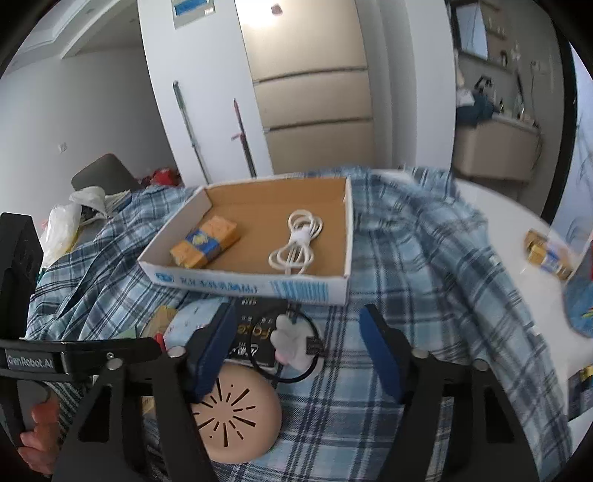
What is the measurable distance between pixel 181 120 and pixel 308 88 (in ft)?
3.67

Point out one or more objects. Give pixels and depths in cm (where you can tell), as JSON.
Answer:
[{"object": "white flower hair tie", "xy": [292, 340]}, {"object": "white table", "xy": [518, 267]}, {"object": "white cardboard tray", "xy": [259, 287], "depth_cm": 19.9}, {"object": "blue plaid cloth", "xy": [426, 260], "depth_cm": 21.0}, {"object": "coiled white cable", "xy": [296, 243]}, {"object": "black packet", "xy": [256, 327], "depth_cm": 16.9}]

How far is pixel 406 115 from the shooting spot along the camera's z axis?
1037 mm

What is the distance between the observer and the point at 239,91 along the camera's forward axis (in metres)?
1.25

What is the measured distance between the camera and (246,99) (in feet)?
4.25

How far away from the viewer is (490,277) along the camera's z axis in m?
0.14

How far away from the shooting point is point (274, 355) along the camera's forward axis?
0.496 ft

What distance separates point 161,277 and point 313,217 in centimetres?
20.4

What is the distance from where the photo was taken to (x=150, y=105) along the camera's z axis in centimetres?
238.8

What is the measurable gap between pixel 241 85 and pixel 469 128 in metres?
1.44

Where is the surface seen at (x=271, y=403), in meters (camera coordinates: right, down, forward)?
(-0.016, 0.103, 0.125)

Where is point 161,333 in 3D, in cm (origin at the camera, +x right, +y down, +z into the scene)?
(-10.5, 6.7, 14.7)

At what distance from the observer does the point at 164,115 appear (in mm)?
1351

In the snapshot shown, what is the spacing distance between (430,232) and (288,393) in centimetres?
19.6

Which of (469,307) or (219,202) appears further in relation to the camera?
(219,202)

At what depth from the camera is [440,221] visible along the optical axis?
0.20 meters

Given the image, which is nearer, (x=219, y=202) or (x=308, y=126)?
(x=219, y=202)

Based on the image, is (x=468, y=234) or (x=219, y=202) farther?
(x=219, y=202)
